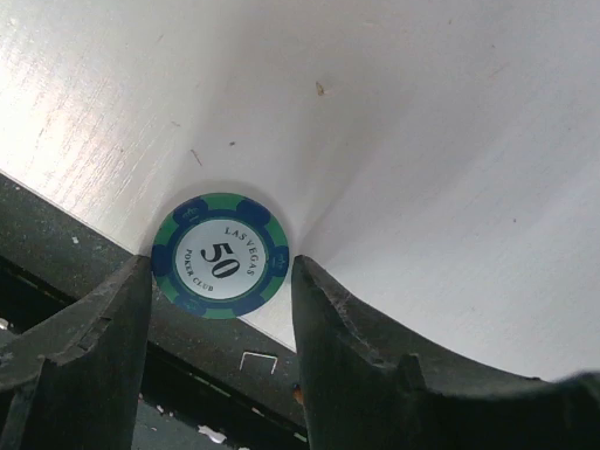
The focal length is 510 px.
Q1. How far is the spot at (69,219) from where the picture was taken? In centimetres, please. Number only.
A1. 15.2

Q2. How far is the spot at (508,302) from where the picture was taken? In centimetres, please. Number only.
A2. 17.2

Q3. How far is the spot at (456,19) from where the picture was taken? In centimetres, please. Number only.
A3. 13.2

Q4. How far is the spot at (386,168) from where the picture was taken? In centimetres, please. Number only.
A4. 14.6

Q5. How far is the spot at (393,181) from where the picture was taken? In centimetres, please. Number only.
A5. 14.8

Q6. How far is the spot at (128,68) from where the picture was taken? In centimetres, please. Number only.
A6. 12.2

